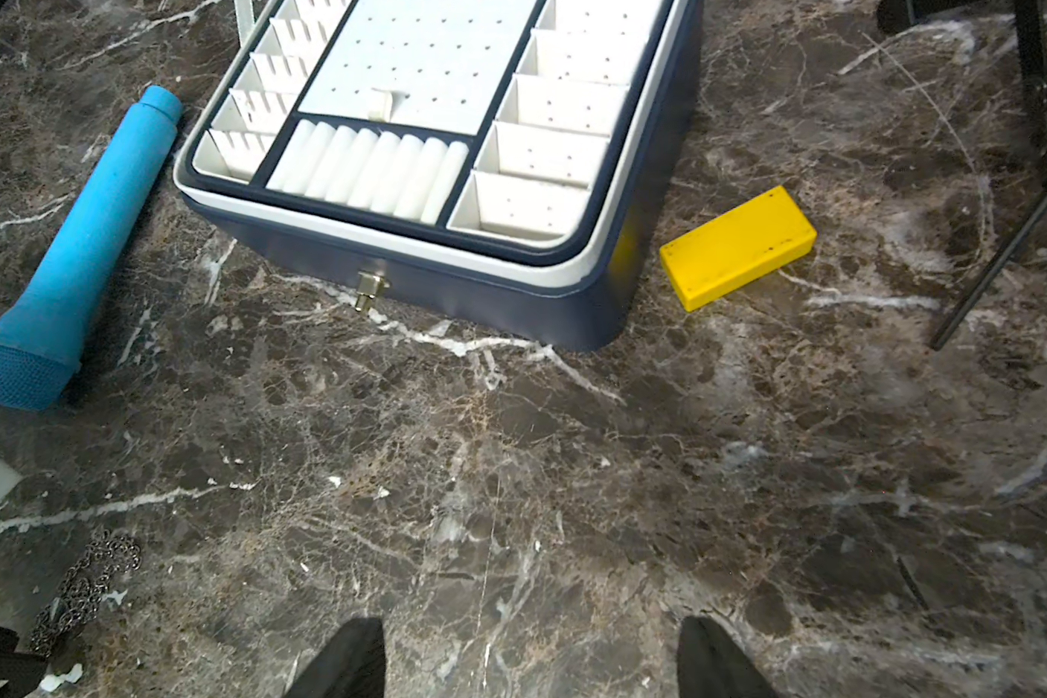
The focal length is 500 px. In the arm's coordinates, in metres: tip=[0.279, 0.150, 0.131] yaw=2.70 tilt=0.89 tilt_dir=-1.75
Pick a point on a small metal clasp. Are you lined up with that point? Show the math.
Small metal clasp: at (368, 287)
Going straight down, the gripper lands at: (616, 603)
Gap right in the picture: about -0.106 m
Gap up in the picture: about 0.128 m
Picture right, in the arm's axes = (cos(yaw), sin(yaw)) = (cos(2.70), sin(2.70)) = (-0.904, 0.427)
Picture up, in the arm's axes = (-sin(yaw), cos(yaw)) = (-0.427, -0.904)
Move = gap right * picture right + gap up * picture up = -0.106 * (-0.904, 0.427) + 0.128 * (-0.427, -0.904) = (0.041, -0.161) m
New position = tip + move = (0.279, 0.150) + (0.041, -0.161) = (0.320, -0.011) m
Distance to move = sqrt(0.041^2 + (-0.161)^2) = 0.166 m
Lined up (within 0.02 m)? 0.166 >= 0.02, so no
